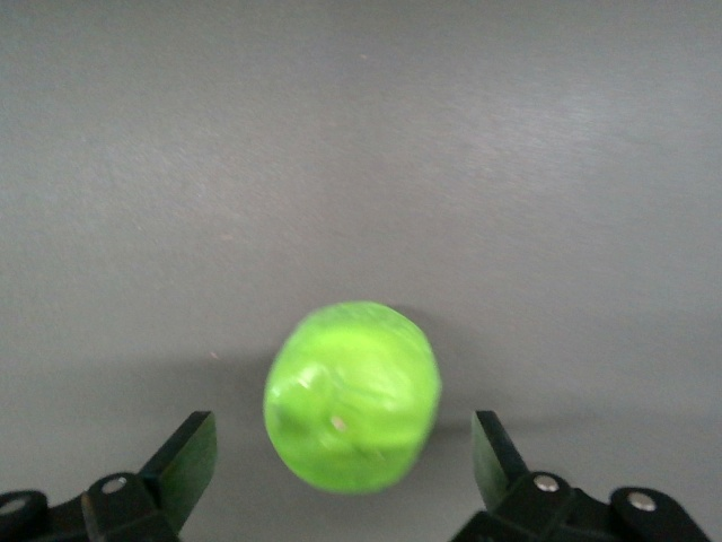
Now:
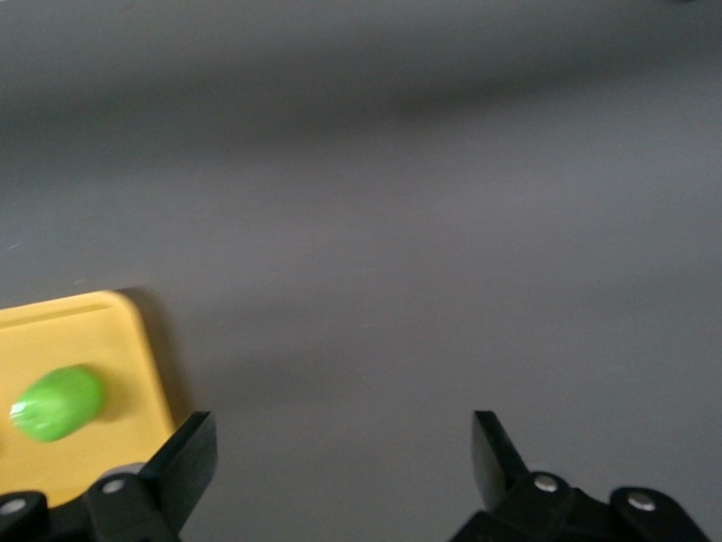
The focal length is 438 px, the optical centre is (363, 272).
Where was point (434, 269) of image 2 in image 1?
[391, 244]
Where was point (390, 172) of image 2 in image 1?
[319, 29]
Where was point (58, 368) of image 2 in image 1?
out of view
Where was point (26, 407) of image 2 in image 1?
out of view
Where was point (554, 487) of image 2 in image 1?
on the gripper
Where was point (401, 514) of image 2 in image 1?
out of view
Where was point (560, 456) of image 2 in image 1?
out of view
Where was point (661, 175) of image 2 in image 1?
out of view
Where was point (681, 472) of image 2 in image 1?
out of view
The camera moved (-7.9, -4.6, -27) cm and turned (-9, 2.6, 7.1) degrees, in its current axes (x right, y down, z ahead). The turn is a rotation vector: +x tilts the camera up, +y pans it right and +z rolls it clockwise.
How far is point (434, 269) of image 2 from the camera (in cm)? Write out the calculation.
Same point in image 1: (391, 244)
Lens distortion: small
Corrected for the turn = (391, 244) rotated by (9, -2.6, -7.1) degrees = (363, 172)
Parallax in y = 172 − 269 = -97 px
Pixels from centre = 172 − 272 = -100 px
Depth = (focal length × move down − pixels from centre × move ahead) / parallax = (438 × (-4.6) − (-100) × (-27)) / (-97) = (-2014.8 − 2700) / (-97) = -4714.8 / (-97) = 48.6 cm
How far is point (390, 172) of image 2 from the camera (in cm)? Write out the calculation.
Same point in image 1: (319, 29)
Lens distortion: small
Corrected for the turn = (319, 29) rotated by (9, -2.6, -7.1) degrees = (255, -63)
Parallax in y = -63 − 172 = -235 px
Pixels from centre = -63 − 272 = -335 px
Depth = (focal length × move down − pixels from centre × move ahead) / parallax = (438 × (-4.6) − (-335) × (-27)) / (-235) = (-2014.8 − 9045) / (-235) = -11059.8 / (-235) = 47.1 cm
